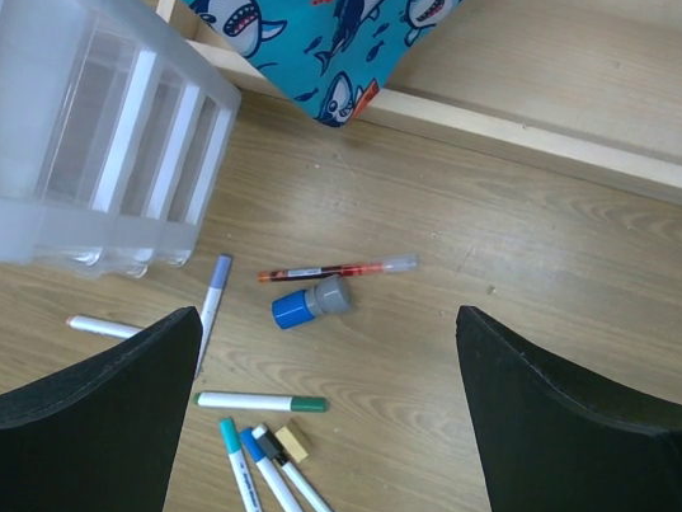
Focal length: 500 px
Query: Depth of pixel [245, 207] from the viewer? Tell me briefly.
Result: Roughly 46.1 centimetres from the viewpoint.
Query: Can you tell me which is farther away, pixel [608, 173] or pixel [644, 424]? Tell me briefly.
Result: Pixel [608, 173] is further away.
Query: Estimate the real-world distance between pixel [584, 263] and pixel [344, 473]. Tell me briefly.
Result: Around 27.7 centimetres, point to point.
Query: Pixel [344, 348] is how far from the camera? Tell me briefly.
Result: 44.6 centimetres.
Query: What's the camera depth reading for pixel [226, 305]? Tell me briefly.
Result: Roughly 46.3 centimetres from the viewpoint.
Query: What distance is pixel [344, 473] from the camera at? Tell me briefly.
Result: Pixel [344, 473] sits about 44.5 centimetres away.
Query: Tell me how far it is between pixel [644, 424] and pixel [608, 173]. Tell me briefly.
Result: My estimate is 36.3 centimetres.
